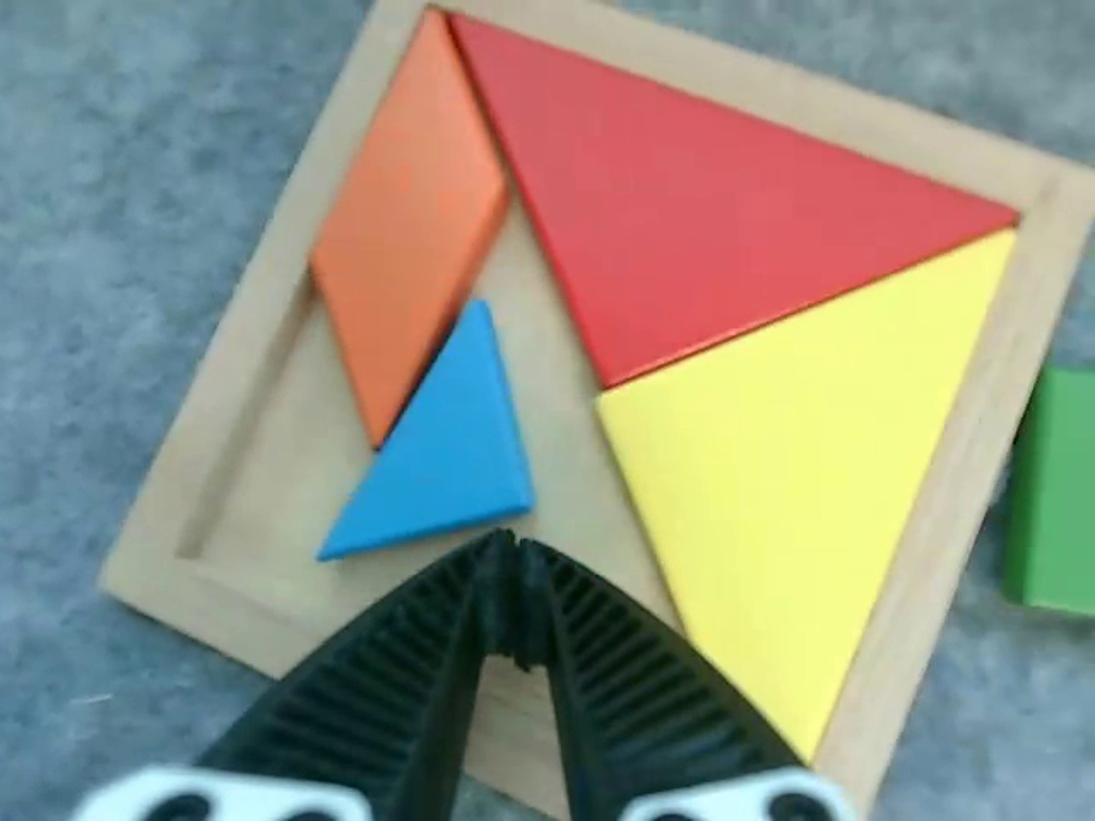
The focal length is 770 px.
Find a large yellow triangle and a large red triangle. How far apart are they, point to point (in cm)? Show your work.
Large yellow triangle: at (774, 454), depth ≈ 11.6 cm
Large red triangle: at (697, 221), depth ≈ 12.1 cm
Difference in the image plane ≈ 3.8 cm
Depth difference = 12.1 - 11.6 = 0.5 cm
Total distance = √(difference in the image plane² + depth difference²) = √(3.8² + 0.5²) = 3.8 cm
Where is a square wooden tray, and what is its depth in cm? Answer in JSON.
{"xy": [264, 454], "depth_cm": 13.0}
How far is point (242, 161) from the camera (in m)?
0.14
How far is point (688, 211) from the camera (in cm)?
12.2
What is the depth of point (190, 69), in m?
0.14
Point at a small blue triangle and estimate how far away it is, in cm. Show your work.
Pixel: (450, 469)
Opposite edges: (395, 426), (530, 508)
Apparent span = √((530 - 395)² + (508 - 426)²) = 158 px
Actual span ≈ 2.5 cm
Distance from the camera = focal length × actual span / apparent span = 770 × 2.5 / 158 = 12.2 cm
